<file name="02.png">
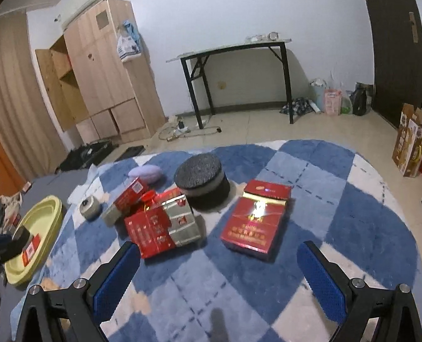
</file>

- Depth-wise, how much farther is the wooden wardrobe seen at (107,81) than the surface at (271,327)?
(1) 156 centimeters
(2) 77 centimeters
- (1)
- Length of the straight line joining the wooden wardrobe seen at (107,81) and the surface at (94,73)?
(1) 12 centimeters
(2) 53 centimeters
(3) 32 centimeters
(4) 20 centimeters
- (4)
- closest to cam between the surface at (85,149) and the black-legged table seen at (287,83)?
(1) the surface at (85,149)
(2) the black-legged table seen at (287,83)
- (2)
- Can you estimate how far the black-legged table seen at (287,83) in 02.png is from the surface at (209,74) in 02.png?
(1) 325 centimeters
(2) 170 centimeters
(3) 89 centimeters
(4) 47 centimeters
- (3)
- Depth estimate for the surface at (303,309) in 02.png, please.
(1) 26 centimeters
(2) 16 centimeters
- (2)
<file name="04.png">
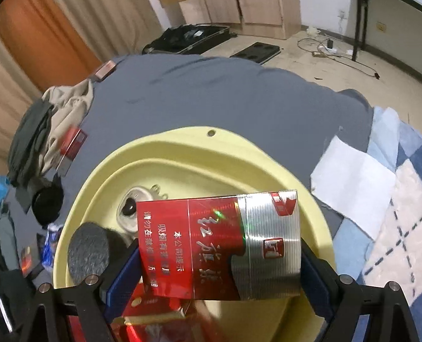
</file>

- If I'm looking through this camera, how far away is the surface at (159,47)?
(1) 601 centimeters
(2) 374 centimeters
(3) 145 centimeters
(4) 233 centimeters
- (3)
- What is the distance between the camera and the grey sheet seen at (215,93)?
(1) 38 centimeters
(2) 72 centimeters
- (1)
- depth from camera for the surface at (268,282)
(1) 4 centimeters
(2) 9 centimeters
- (2)
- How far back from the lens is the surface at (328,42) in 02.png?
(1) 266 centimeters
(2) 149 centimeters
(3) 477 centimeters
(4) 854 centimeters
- (2)
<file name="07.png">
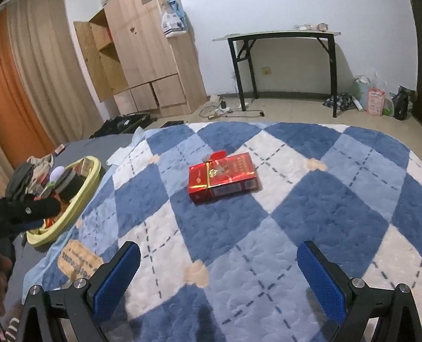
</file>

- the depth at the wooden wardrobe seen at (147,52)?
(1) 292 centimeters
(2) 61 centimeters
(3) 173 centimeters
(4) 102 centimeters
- (3)
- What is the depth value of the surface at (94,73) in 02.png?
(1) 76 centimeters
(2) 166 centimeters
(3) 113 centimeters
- (2)
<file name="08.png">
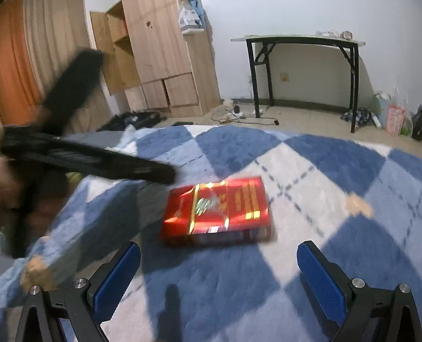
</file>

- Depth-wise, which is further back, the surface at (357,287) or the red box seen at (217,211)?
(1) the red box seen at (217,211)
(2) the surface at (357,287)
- (1)
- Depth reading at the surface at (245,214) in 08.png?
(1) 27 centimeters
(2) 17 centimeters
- (2)
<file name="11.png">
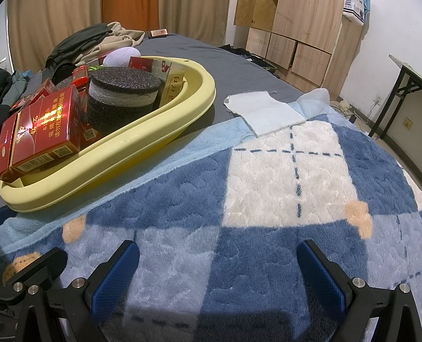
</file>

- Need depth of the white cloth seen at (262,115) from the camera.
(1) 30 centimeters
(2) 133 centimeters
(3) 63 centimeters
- (1)
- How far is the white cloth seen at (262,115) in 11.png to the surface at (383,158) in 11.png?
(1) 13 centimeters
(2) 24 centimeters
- (2)
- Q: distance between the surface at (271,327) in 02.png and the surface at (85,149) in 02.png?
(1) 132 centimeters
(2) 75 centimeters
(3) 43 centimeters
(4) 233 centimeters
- (4)
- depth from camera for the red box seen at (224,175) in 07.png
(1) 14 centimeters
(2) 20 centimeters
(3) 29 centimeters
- (3)
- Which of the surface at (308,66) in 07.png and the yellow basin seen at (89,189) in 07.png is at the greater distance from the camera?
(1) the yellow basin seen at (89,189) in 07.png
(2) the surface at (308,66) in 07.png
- (2)
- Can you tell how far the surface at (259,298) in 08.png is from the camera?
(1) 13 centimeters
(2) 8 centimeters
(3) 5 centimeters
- (1)
